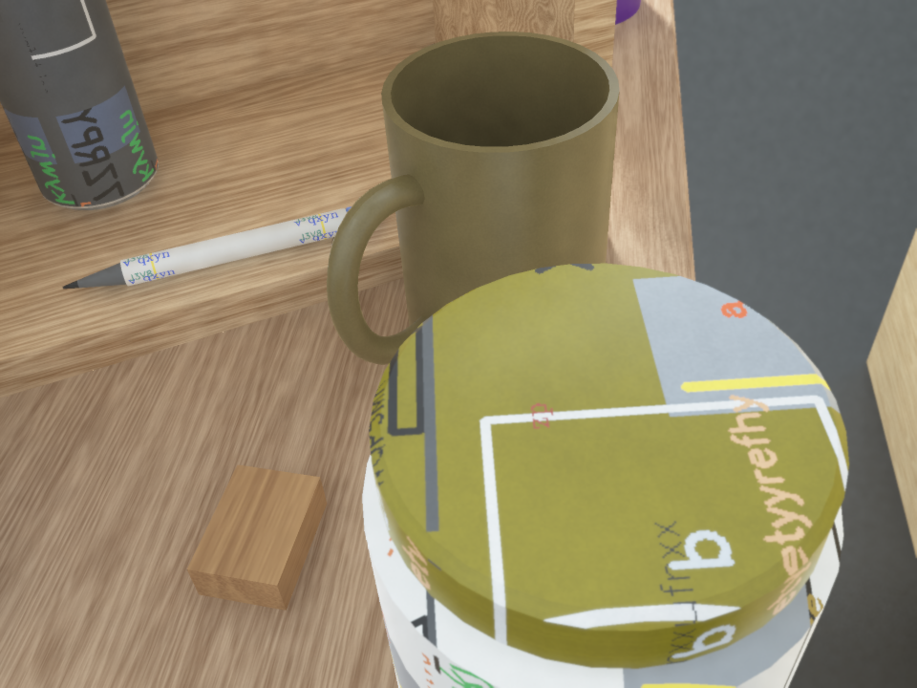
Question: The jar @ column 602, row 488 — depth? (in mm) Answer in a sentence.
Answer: The camera depth at the jar @ column 602, row 488 is 137 mm.

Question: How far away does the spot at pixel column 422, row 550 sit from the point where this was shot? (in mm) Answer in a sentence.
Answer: In this image, the depth of the spot at pixel column 422, row 550 is roughly 133 mm.

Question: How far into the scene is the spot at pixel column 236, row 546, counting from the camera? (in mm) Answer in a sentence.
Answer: The camera is separated from the spot at pixel column 236, row 546 by 282 mm.

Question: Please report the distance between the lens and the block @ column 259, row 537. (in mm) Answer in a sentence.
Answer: From where the picture was taken, the block @ column 259, row 537 is about 284 mm away.

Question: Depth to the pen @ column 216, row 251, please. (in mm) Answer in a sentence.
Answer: The depth of the pen @ column 216, row 251 is 368 mm.

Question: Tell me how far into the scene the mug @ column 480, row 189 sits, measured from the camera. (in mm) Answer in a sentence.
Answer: Measured from the camera, the mug @ column 480, row 189 is 273 mm away.

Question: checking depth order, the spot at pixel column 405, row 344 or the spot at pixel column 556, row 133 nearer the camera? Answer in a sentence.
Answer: Comparing the spot at pixel column 405, row 344 with the spot at pixel column 556, row 133, the nearer to the camera is the spot at pixel column 405, row 344.

